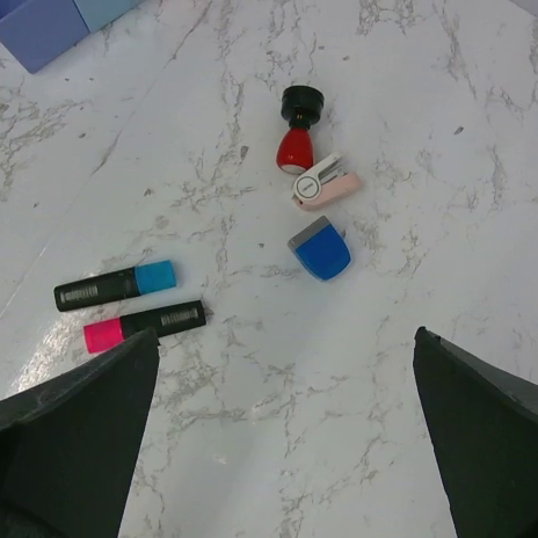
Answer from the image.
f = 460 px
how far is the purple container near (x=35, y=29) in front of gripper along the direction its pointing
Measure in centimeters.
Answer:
34.1 cm.
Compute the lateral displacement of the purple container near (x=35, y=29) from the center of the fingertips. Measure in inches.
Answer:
Left by 8.6 in.
